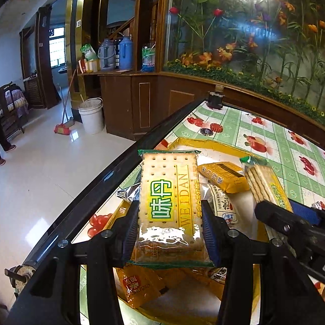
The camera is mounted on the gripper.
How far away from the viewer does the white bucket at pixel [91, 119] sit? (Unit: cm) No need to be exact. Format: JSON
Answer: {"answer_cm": 161}
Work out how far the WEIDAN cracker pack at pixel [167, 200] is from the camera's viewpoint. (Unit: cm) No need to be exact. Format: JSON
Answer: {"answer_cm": 11}
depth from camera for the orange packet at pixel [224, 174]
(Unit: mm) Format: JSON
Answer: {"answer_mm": 227}
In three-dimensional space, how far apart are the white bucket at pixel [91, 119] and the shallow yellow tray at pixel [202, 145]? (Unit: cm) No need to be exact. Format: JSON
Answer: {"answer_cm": 166}
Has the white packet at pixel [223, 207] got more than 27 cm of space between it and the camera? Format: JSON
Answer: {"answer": false}
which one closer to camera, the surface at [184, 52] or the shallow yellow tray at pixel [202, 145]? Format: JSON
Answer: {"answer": "shallow yellow tray at pixel [202, 145]"}
